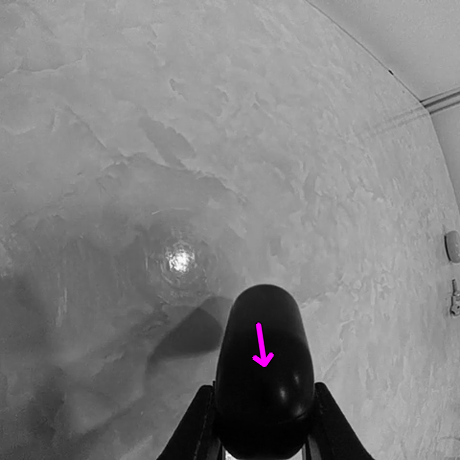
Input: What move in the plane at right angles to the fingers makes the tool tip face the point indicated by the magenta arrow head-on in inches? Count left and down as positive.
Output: (+0.0, -1.1)
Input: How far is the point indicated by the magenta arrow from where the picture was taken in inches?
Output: 2.9
